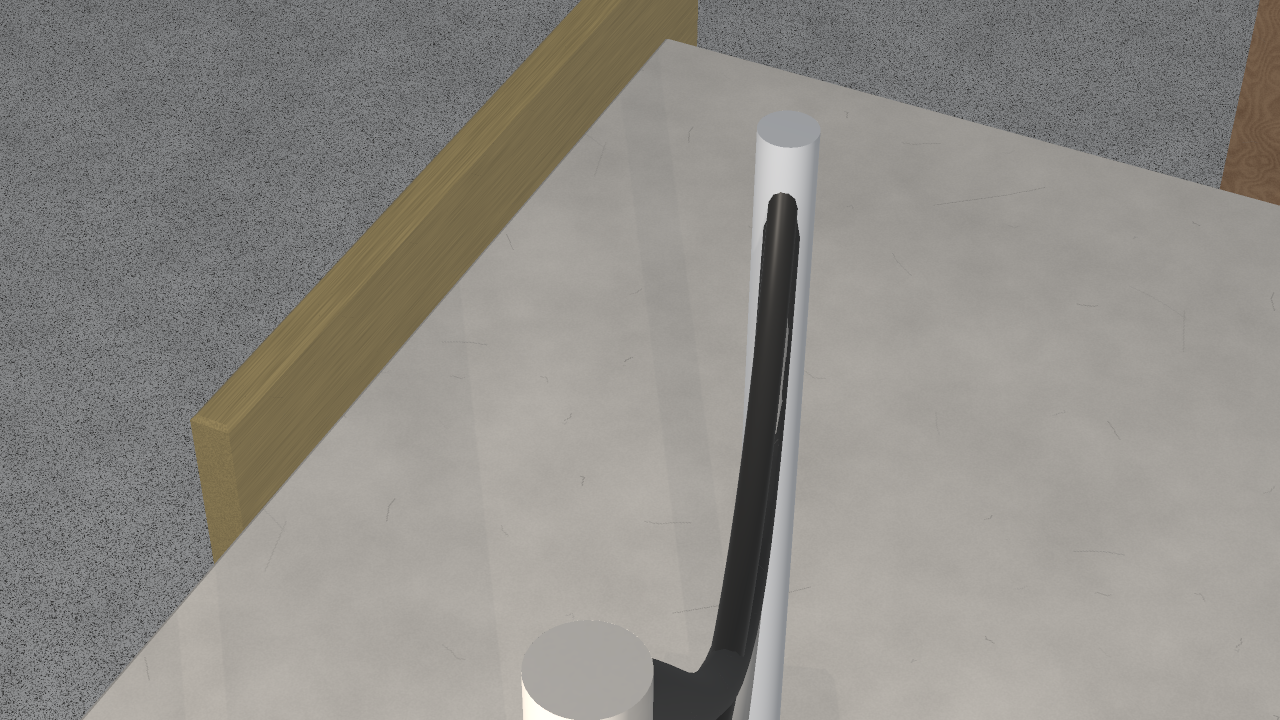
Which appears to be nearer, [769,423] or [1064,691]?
[769,423]

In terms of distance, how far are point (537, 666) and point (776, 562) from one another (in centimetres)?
39.1

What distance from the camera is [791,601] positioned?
802mm

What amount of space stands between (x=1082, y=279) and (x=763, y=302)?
0.44 m

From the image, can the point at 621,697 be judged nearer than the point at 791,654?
Yes

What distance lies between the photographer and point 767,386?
519 mm

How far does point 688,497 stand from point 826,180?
20.1cm

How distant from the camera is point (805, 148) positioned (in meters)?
0.51

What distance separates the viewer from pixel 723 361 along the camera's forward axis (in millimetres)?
896

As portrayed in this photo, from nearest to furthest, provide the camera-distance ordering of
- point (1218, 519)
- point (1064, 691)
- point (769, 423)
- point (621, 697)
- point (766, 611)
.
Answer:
point (621, 697) < point (769, 423) < point (766, 611) < point (1064, 691) < point (1218, 519)

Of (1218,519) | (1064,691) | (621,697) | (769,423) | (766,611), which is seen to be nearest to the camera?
(621,697)

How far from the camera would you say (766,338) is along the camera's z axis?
523 mm

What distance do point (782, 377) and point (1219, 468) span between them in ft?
1.19

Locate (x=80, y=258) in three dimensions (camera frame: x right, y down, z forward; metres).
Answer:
(-0.557, -0.101, 2.308)

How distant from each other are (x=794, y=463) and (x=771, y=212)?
83 mm

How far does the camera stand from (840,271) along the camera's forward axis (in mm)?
938

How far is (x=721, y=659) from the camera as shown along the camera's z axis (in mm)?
442

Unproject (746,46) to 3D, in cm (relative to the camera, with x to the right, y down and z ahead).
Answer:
(11.9, -35.1, 259.8)

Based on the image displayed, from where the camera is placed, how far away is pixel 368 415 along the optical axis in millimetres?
872

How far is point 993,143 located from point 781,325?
0.50m

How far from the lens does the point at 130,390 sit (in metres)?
2.16

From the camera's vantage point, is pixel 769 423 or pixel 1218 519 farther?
pixel 1218 519

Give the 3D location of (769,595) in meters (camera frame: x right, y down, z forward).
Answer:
(0.034, 0.062, 0.609)
